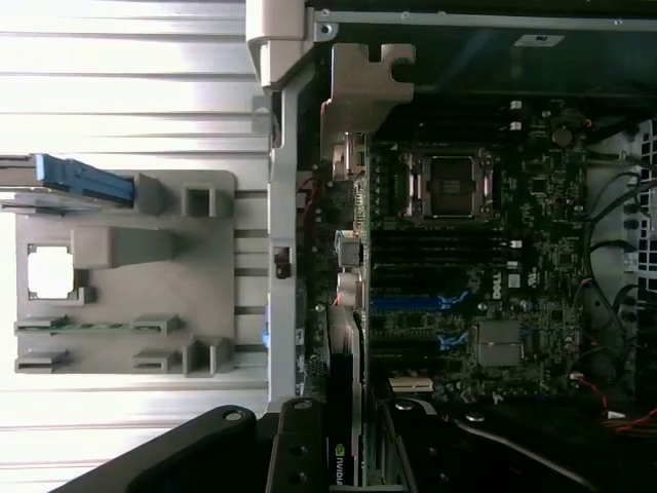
distance from the point at (280, 38) to the motherboard at (472, 257) (cm) = 27
estimated depth of the point at (193, 403) (cm) = 42
measured depth of the motherboard at (472, 257) (cm) = 40
straight-line distance the point at (193, 403) to the point at (208, 130) (cm) = 28
